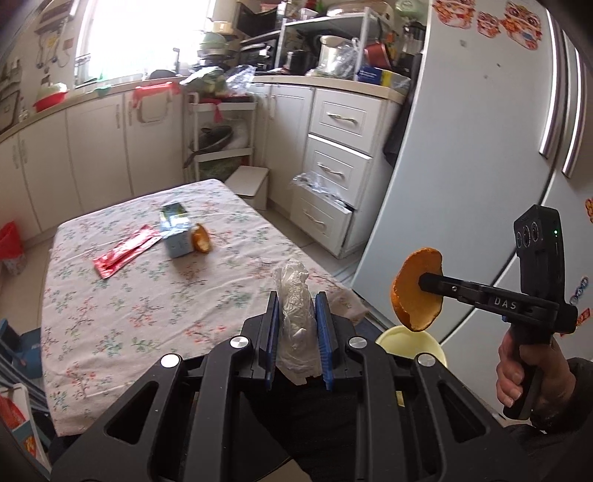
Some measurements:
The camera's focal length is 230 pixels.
Operator: Not the pixel distance, the real one: how far is the spot at column 438, row 181 from the spot at column 224, row 242? In centimetres, please. Answer in a sentence.
Robot: I get 50.7 cm.
Operator: From this vantage point, how far off is the spot at column 182, row 336? In centimetres, please. Tell me briefly.
Robot: About 24.8 cm.
Operator: Estimate the distance from the camera to the spot at column 469, row 228. In centimetres, please. Tell me briefly.
Robot: Depth: 43.0 cm.
Operator: Can you tell how far the spot at column 421, row 235 is from the camera? In centimetres, please. Answer in a sentence.
Robot: The spot at column 421, row 235 sits about 54.6 cm away.
